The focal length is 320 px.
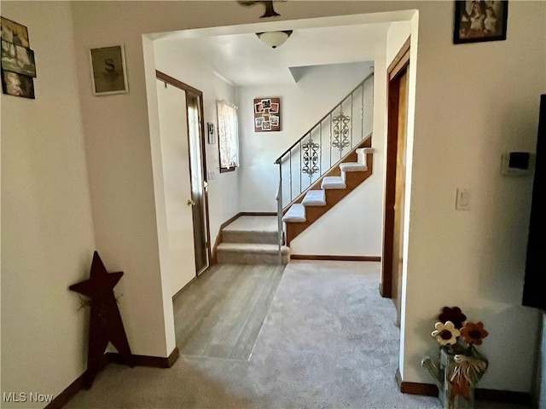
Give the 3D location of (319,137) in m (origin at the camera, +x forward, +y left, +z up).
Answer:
(5.15, -0.75, 1.08)

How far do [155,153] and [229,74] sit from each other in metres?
2.84

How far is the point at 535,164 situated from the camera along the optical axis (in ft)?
4.83

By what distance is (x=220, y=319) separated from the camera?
2738mm

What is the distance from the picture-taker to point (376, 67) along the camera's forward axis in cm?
364

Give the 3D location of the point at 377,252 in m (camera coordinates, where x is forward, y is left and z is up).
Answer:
(4.02, -1.32, -0.61)

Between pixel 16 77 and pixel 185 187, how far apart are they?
1869 millimetres

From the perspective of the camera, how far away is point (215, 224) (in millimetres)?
4223

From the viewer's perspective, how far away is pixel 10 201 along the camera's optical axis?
1532 mm

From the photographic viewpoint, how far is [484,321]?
1.71 m

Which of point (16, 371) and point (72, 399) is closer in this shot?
point (16, 371)

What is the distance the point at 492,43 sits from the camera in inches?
59.3

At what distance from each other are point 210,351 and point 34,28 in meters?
2.22

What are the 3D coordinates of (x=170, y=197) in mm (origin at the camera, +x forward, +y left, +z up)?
(3025, 977, 69)

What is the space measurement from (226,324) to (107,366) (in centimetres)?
90

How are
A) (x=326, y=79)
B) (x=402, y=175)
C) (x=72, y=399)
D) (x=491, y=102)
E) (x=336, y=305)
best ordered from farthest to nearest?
(x=326, y=79), (x=336, y=305), (x=402, y=175), (x=72, y=399), (x=491, y=102)

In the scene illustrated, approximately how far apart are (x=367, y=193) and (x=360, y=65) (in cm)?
222

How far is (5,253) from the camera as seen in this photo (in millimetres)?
1509

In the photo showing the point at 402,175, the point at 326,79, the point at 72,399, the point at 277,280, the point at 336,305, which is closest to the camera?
the point at 72,399

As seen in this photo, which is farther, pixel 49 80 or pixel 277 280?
pixel 277 280

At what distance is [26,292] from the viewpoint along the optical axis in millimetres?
1606

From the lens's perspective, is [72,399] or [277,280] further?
[277,280]

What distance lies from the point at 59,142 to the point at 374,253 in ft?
11.4
